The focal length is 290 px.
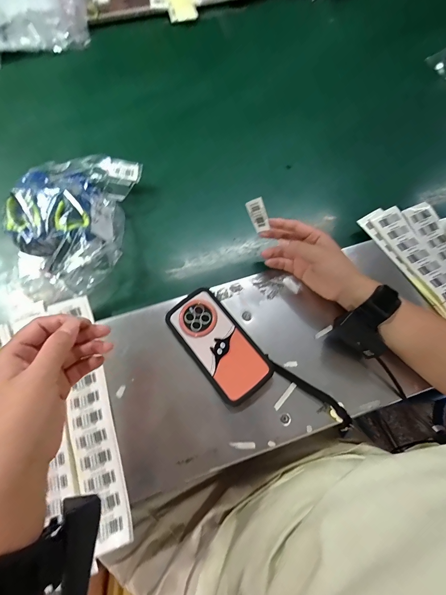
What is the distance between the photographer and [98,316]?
1.492 ft

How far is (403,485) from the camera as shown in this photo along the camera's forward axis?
0.911 feet

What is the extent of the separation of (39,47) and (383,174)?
3.678 ft

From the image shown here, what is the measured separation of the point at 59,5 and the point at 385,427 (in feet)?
4.267

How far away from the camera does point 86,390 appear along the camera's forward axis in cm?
39.4

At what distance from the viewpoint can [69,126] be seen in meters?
0.657

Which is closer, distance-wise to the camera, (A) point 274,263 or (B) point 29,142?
(A) point 274,263

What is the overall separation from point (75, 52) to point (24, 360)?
0.808 metres

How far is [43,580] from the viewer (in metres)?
0.207

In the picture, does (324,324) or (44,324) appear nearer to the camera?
(44,324)

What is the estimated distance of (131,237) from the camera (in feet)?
1.666

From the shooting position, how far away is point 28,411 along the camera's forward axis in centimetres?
21.4

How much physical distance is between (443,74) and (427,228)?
504 mm

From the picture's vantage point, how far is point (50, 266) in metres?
0.451

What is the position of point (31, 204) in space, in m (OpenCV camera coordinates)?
(-0.299, -0.146, 0.448)

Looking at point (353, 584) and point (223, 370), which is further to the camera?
point (223, 370)

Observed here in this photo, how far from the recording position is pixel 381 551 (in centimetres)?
23.3

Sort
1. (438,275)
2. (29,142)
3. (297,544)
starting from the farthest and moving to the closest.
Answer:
(29,142) > (438,275) > (297,544)

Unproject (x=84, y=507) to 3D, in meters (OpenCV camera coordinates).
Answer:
(-0.119, 0.181, 0.247)

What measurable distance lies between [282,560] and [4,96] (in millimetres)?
971

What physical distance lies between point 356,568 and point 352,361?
0.252 m

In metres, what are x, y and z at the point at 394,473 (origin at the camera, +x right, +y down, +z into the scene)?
(0.178, 0.183, 0.298)

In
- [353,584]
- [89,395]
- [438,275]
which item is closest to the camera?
[353,584]
